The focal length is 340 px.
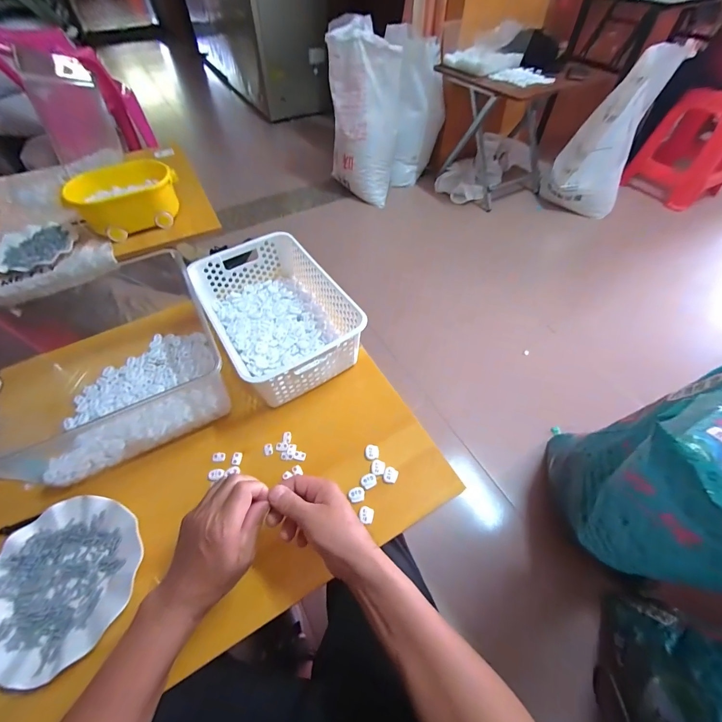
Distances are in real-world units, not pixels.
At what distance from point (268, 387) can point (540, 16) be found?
249.4 cm

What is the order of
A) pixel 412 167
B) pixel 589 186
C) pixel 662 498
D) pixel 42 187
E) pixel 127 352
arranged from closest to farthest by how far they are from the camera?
pixel 662 498, pixel 127 352, pixel 42 187, pixel 589 186, pixel 412 167

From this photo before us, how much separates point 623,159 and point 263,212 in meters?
1.847

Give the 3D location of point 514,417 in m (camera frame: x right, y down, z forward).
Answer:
(0.579, 0.213, 1.271)

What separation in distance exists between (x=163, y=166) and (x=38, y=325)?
0.510m

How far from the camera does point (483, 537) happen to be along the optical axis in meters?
1.222

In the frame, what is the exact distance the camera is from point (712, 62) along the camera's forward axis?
1500 millimetres

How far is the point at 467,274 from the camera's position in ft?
6.621

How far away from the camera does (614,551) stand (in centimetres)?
63.5

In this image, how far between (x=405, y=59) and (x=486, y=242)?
963mm

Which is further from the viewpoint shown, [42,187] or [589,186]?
[589,186]

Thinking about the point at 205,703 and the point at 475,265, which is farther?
the point at 475,265

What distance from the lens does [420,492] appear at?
481 mm

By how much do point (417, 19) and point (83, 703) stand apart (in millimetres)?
2449

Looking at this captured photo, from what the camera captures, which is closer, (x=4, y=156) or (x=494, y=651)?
(x=494, y=651)

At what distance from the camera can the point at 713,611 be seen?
79.0 centimetres

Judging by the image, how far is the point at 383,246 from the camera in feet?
6.211

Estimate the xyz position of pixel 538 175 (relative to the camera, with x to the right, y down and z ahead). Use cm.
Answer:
(99.3, -103.6, 188.2)

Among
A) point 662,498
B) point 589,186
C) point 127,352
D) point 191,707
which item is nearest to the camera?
point 191,707

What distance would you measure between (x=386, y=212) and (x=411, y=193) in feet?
0.609

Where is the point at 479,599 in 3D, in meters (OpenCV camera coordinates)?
(0.397, 0.799, 1.129)

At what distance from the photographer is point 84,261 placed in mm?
809

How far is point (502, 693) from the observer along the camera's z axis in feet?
0.940
